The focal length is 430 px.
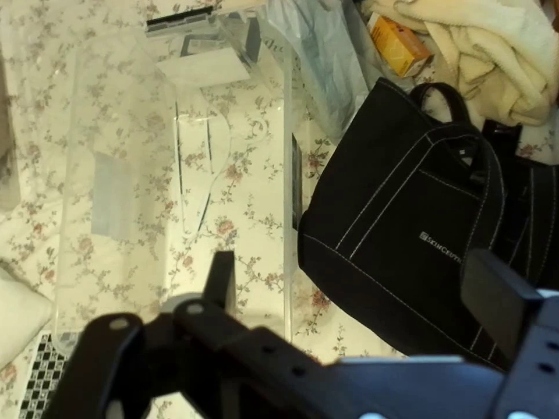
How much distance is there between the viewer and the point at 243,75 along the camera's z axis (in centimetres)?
83.2

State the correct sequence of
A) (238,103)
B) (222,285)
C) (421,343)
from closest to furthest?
1. (222,285)
2. (421,343)
3. (238,103)

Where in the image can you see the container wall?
(287,174)

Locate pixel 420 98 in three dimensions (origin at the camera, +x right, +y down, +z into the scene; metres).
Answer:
(0.243, -0.193, 0.746)

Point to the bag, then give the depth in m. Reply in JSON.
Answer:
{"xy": [397, 233], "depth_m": 0.600}

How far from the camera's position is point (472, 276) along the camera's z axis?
154mm

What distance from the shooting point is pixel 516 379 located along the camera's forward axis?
8.1cm

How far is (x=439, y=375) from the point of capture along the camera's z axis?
9.3 cm

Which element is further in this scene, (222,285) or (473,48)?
(473,48)

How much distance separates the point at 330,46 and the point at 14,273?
34.16 inches

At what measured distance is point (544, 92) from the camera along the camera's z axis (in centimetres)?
67.8

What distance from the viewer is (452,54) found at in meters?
0.711

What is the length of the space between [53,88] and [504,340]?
1.207m

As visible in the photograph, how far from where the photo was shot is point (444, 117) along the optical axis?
76.2cm

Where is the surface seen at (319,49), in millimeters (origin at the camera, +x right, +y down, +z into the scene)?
(59, -240, 641)

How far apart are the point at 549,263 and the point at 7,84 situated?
1.304 meters

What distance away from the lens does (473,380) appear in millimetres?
91

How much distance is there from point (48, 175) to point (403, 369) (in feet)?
3.654

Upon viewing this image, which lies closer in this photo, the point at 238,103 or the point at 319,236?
the point at 319,236
